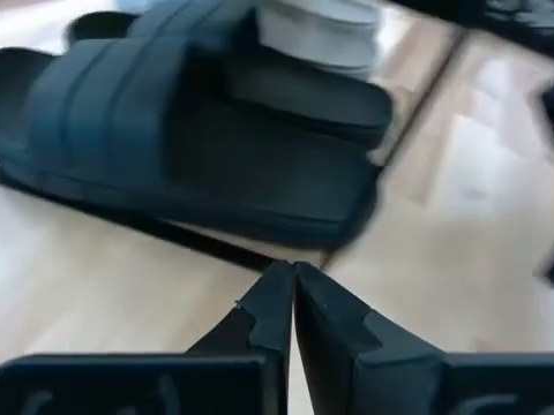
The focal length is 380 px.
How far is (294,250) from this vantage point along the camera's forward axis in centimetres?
22.9

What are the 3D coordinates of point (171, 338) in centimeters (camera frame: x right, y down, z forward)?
(-5.1, 6.3, 17.6)

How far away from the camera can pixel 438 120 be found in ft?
1.242

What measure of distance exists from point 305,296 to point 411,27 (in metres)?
0.564

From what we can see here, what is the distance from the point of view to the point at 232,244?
219 mm

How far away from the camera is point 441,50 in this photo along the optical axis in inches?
20.07

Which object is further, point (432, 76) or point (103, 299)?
point (432, 76)

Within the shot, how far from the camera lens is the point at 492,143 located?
37.9cm

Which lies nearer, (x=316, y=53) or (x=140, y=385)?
(x=140, y=385)

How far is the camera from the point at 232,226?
218 mm

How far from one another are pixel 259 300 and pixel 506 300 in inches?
9.23

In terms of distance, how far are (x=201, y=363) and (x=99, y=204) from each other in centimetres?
20.2

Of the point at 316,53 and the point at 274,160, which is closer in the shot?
the point at 274,160

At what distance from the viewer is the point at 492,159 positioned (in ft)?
1.179

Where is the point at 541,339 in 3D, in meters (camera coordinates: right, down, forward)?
(0.163, 0.082, 0.236)

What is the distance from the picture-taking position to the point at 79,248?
192mm

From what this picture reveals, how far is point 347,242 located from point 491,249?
0.122m

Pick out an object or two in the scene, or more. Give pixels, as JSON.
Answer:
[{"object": "dark slide", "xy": [174, 127]}]
